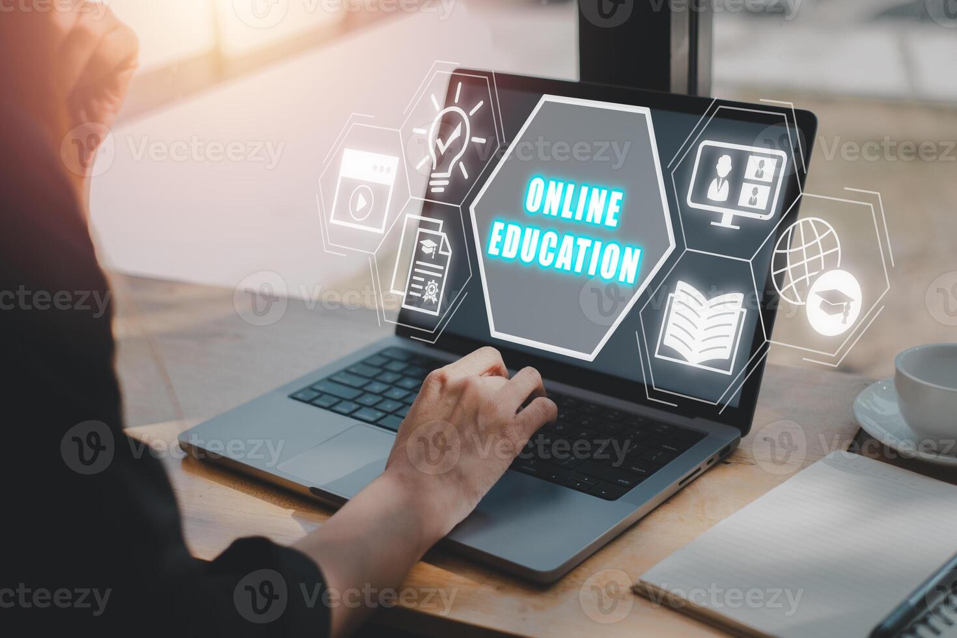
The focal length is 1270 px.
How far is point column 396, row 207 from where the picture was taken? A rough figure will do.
roughly 100cm
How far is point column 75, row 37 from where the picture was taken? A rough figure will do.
roughly 75cm
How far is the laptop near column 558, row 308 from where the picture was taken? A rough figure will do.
roughly 91cm
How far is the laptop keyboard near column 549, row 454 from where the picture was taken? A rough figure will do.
roughly 81cm
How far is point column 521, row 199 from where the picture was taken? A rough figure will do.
roughly 93cm
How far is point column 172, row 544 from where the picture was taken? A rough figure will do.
roughly 67cm
